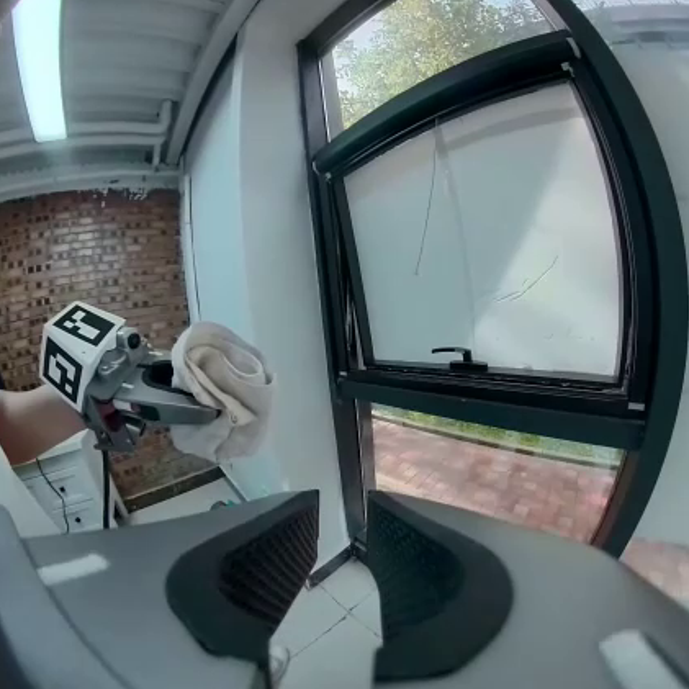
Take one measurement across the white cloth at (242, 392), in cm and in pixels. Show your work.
Physical size ≈ 7.9 cm
Edge pixels: (189, 392), (273, 393)
Apparent size = √((273 − 189)² + (393 − 392)²) = 84 px
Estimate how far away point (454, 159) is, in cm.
49.8
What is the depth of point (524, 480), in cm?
122.4
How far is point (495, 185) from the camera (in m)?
0.458
